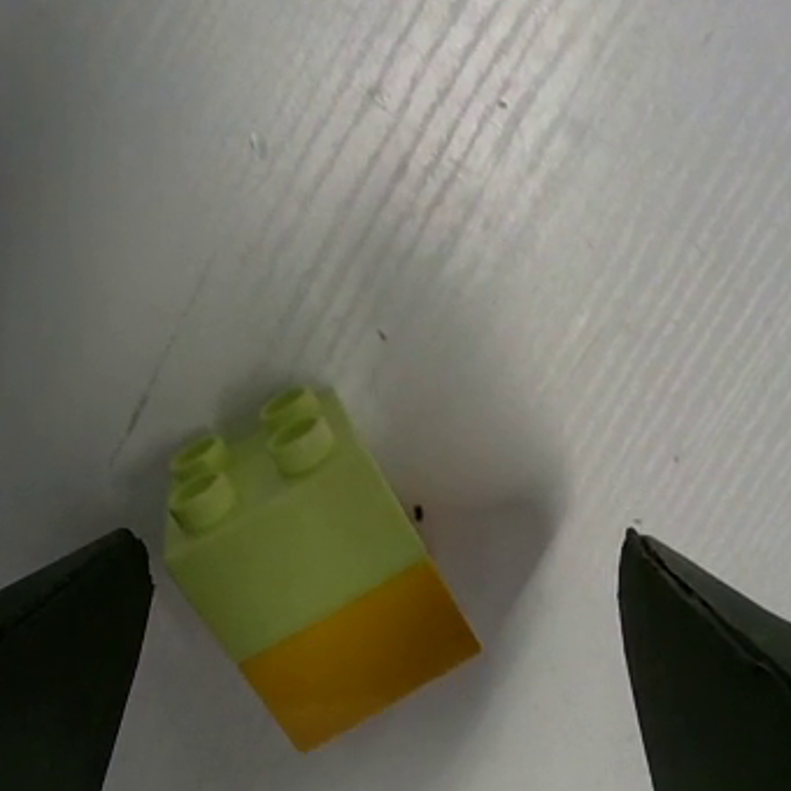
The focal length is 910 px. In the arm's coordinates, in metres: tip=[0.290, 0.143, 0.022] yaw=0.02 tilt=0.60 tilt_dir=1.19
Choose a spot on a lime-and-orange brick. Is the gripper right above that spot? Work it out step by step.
Lime-and-orange brick: pixel (296, 552)
Where the gripper would land: (380, 550)
Offset right in the picture ≈ -0.016 m
Offset up in the picture ≈ 0.009 m
Picture right, in the arm's axes = (cos(yaw), sin(yaw)) = (cos(0.02), sin(0.02)) = (1.000, 0.020)
Picture up, in the arm's axes = (-sin(yaw), cos(yaw)) = (-0.020, 1.000)
Move = offset right · picture right + offset up · picture up = -0.016 · (1.000, 0.020) + 0.009 · (-0.020, 1.000) = (-0.016, 0.009) m
Goal = tip + move = (0.290, 0.143) + (-0.016, 0.009) = (0.274, 0.152) m
Length of the move = √((-0.016)² + 0.009²) = 0.018 m
Lined up (within 0.02 m)? 0.018 < 0.02, so yes
